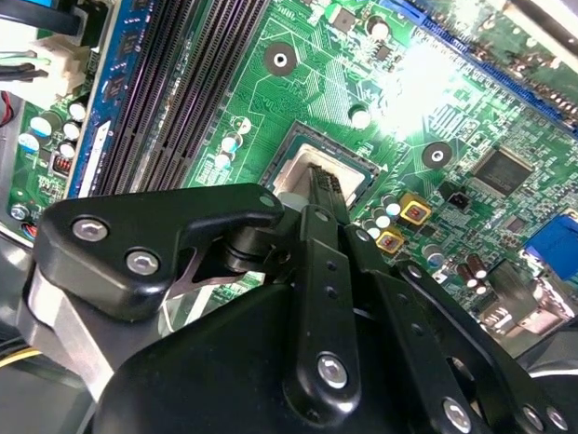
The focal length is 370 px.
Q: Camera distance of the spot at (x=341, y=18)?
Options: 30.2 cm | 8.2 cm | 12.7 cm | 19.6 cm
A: 12.7 cm
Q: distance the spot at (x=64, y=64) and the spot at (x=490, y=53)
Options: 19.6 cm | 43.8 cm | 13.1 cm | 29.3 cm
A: 13.1 cm
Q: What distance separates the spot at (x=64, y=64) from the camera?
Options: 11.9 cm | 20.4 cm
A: 11.9 cm
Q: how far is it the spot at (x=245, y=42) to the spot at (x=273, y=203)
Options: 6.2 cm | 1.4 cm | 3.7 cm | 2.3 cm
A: 6.2 cm
